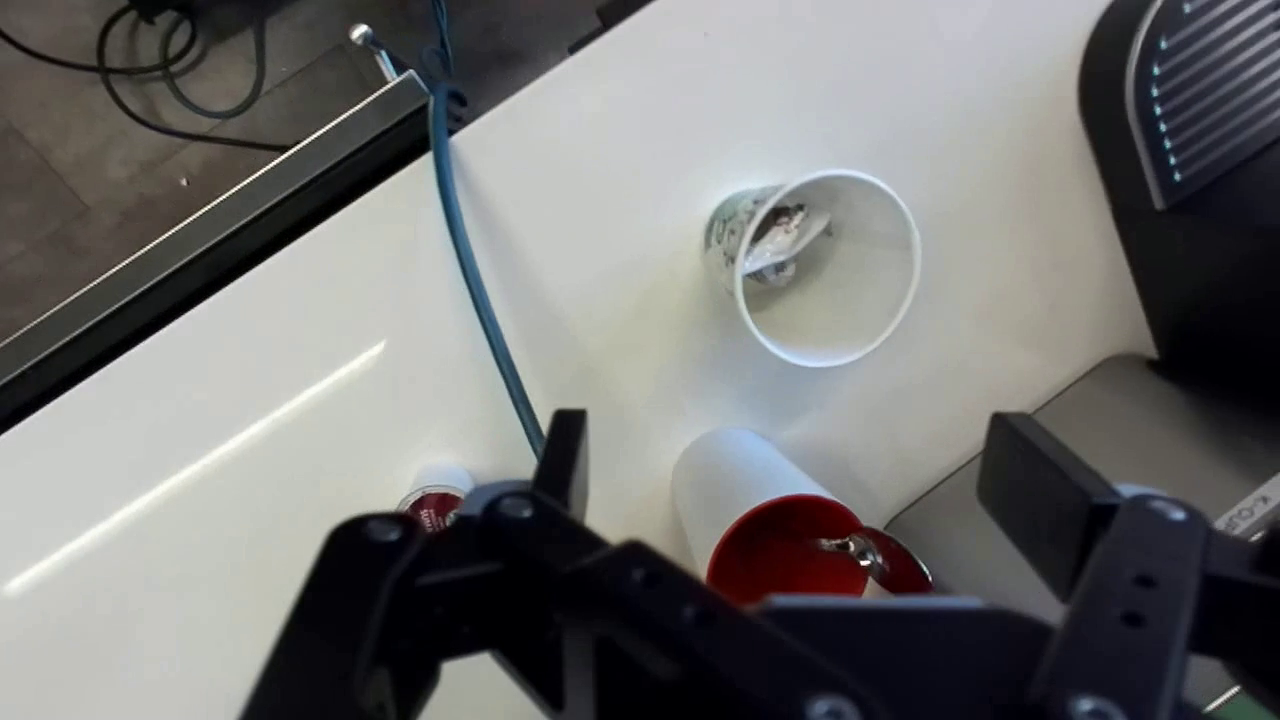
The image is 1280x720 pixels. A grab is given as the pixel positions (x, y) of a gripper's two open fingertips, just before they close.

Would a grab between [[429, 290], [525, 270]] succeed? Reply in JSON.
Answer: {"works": true}

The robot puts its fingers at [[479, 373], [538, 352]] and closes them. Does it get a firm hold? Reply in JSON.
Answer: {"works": true}

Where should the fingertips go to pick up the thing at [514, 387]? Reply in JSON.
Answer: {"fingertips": [[450, 289], [505, 272]]}

